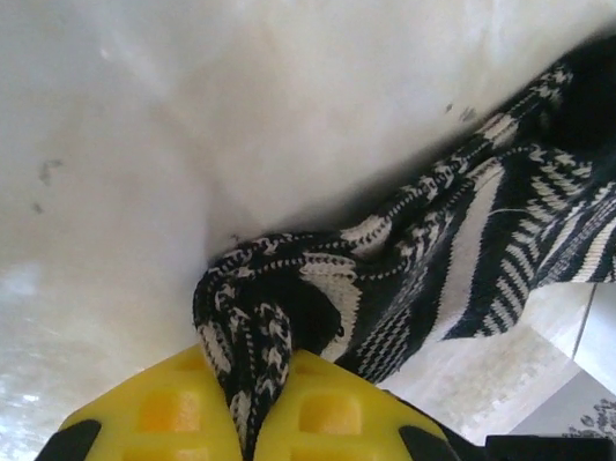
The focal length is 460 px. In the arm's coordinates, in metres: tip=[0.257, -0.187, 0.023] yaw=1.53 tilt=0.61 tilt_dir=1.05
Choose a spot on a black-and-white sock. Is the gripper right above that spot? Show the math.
Black-and-white sock: at (460, 260)
Going straight down, the gripper lands at: (220, 330)
Gap right in the image ≈ 0.062 m
Gap up in the image ≈ 0.002 m
Image right, in the arm's axes = (cos(yaw), sin(yaw)) = (cos(1.53), sin(1.53)) = (0.041, 0.999)
Image up, in the arm's axes = (-sin(yaw), cos(yaw)) = (-0.999, 0.041)
Move = gap right × image right + gap up × image up = 0.062 × (0.041, 0.999) + 0.002 × (-0.999, 0.041) = (0.001, 0.062) m
New position = tip + move = (0.257, -0.187) + (0.001, 0.062) = (0.258, -0.125) m
Length of the move = √(0.001² + 0.062²) = 0.062 m
Lined up (within 0.02 m)? 0.062 ≥ 0.02, so no
